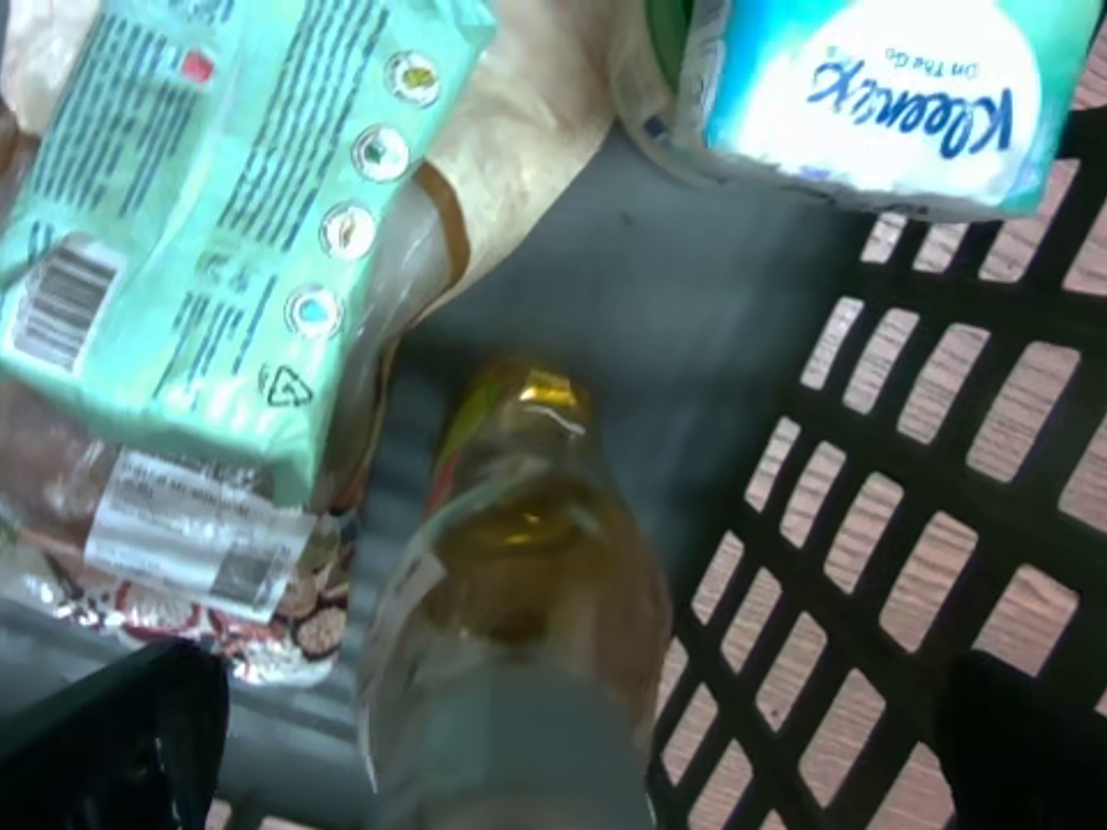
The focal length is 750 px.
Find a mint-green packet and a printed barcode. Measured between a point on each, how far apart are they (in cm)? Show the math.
Mint-green packet: pixel (224, 185), depth ≈ 16.0 cm
Printed barcode: pixel (63, 300), depth ≈ 15.4 cm
Difference in the image plane ≈ 4.0 cm
Depth difference = 16.0 − 15.4 = 0.6 cm
Total distance = √(difference in the image plane² + depth difference²) = √(4.0² + 0.6²) = 4.0 cm
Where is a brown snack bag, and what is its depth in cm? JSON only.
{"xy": [178, 554], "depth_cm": 19.3}
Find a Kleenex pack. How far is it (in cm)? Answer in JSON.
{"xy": [882, 81], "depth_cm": 10.2}
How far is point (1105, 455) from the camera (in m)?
0.12
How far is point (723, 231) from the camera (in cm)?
21.5
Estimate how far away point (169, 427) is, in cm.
16.5
